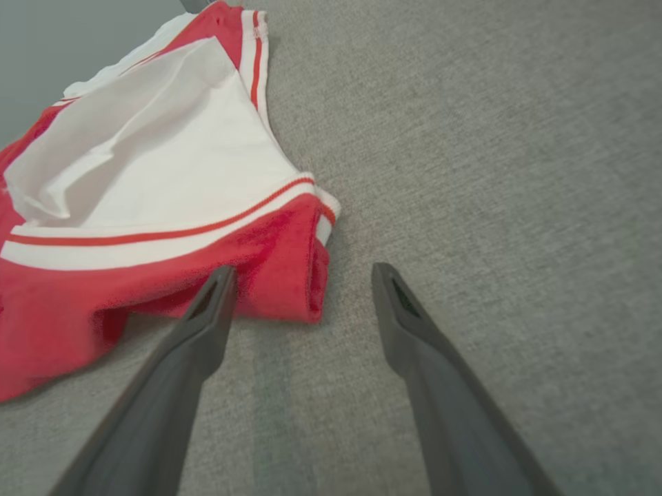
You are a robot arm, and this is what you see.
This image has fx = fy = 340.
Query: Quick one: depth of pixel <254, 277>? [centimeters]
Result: 10.5 centimeters
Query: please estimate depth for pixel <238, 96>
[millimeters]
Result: 157 millimeters
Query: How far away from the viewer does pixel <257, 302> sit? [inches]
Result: 4.1 inches
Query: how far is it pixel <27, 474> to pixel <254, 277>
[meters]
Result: 0.121 meters
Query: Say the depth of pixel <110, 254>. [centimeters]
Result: 11.9 centimeters
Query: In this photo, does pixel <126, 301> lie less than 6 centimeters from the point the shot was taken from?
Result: no
